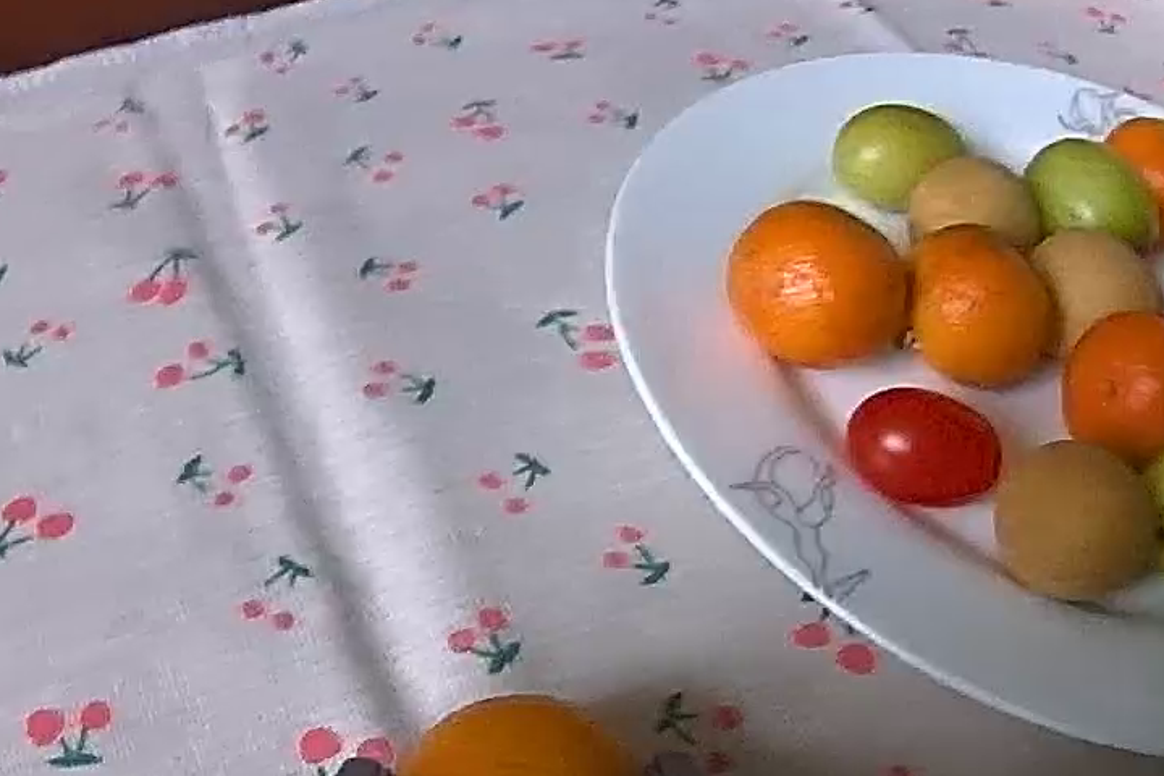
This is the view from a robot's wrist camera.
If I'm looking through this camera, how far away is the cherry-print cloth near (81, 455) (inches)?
It's 8.4 in away.
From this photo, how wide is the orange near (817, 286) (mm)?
Somewhere near 34 mm.
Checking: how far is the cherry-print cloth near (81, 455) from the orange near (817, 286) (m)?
Estimated: 0.137 m.
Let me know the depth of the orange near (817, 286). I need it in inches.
Estimated at 8.1 in.
